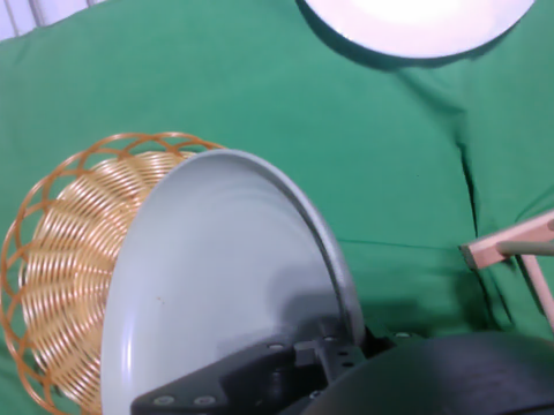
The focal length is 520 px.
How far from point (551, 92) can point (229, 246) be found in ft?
1.048

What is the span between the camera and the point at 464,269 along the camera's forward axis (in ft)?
1.311

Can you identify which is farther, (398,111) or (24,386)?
(398,111)

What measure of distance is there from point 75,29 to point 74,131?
84 millimetres

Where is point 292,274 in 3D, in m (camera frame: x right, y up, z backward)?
(0.006, -0.026, -0.197)

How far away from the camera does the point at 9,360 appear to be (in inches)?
15.31

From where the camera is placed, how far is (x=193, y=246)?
0.224m

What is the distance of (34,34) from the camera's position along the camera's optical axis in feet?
1.376

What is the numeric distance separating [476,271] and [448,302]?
0.102 ft

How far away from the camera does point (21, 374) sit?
0.356 metres

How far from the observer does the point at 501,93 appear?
0.410 m

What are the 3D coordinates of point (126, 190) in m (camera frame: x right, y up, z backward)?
(-0.113, 0.013, -0.389)

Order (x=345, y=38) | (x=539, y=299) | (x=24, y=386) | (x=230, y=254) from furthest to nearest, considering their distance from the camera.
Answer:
(x=345, y=38)
(x=539, y=299)
(x=24, y=386)
(x=230, y=254)

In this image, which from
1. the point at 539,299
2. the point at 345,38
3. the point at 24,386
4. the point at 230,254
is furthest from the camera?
the point at 345,38

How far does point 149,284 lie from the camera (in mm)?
234

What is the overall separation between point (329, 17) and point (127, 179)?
0.633 ft

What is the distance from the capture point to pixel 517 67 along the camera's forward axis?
0.412 meters

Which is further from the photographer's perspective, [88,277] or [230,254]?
[88,277]

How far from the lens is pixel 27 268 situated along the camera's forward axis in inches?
14.57

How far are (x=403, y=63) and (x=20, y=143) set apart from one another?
30.9 centimetres

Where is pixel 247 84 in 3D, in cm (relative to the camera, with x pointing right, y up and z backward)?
(-2.3, 9.7, -41.3)

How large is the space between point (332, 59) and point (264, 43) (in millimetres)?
56
